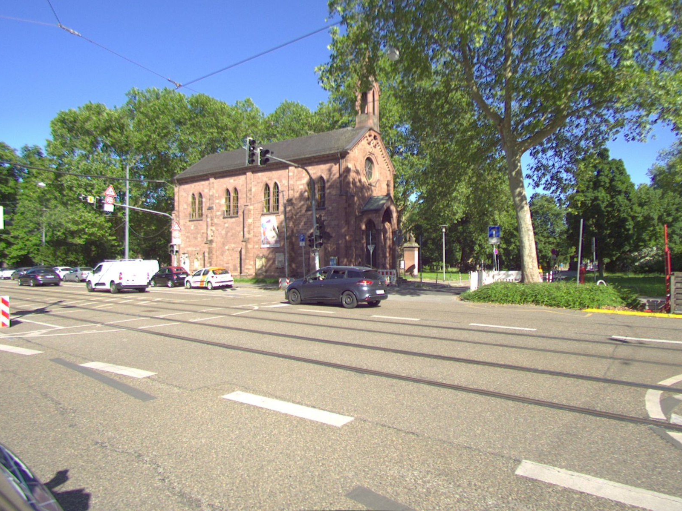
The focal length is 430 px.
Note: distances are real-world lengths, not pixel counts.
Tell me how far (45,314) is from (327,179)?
20.7m

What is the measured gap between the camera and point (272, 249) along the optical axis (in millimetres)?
34924

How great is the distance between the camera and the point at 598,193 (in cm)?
4354

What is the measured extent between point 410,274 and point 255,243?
1579 cm

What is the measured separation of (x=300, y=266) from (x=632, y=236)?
3436cm

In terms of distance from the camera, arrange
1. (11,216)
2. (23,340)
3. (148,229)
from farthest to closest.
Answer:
(11,216)
(148,229)
(23,340)

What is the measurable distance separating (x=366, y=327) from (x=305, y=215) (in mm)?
23092

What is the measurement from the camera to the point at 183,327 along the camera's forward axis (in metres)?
11.7

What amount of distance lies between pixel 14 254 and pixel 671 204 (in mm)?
91849

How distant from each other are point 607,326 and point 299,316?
8.80 meters

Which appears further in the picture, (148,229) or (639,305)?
(148,229)

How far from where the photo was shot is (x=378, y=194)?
35967 millimetres

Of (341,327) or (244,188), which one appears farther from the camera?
(244,188)

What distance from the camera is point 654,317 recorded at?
1310 centimetres

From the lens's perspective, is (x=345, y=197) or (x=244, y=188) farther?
(x=244, y=188)

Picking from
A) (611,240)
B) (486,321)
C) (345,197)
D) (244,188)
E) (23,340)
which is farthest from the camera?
(611,240)

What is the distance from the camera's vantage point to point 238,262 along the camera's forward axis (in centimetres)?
3701

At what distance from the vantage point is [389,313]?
14985mm

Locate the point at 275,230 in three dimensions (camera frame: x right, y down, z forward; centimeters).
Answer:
(-533, -201, 3468)

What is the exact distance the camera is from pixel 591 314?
14.1 metres

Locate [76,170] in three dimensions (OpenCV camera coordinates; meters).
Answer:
(-30.69, -9.54, 50.05)

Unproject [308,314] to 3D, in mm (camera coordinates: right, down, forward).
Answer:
(-1099, 1949, 14463)

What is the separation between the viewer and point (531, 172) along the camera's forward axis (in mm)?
21462
